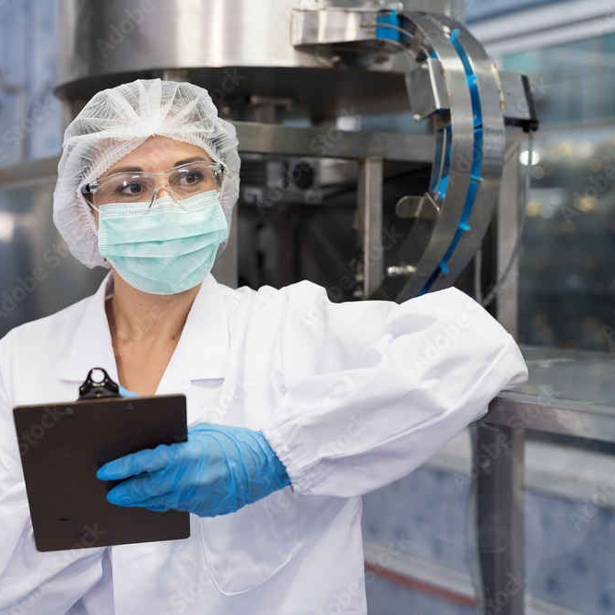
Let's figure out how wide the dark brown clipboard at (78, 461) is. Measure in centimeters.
~15.8 cm

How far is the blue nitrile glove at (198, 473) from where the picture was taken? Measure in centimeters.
~102.6 cm

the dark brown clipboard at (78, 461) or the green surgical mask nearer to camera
The dark brown clipboard

